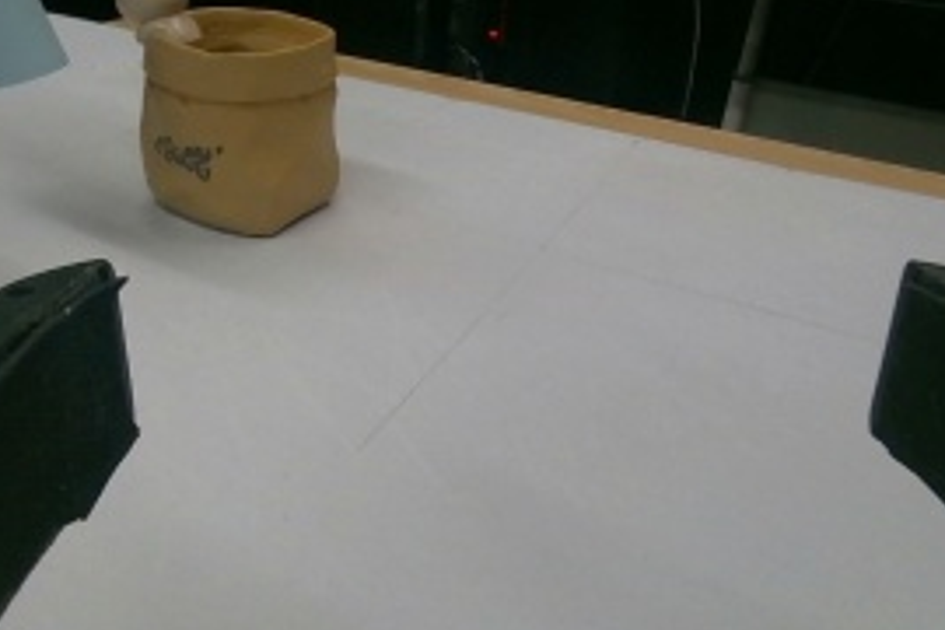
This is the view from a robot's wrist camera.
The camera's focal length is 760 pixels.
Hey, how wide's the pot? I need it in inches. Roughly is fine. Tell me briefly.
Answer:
Just about 3 in.
